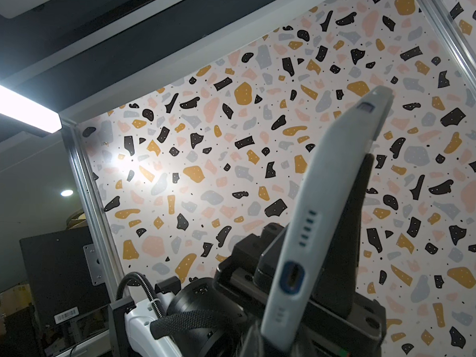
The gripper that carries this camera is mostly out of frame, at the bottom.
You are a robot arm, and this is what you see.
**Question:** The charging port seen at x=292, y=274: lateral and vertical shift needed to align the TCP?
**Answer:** 0.1 inches right, 1.5 inches up.

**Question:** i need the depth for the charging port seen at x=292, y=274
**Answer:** Approx. 2.7 inches.

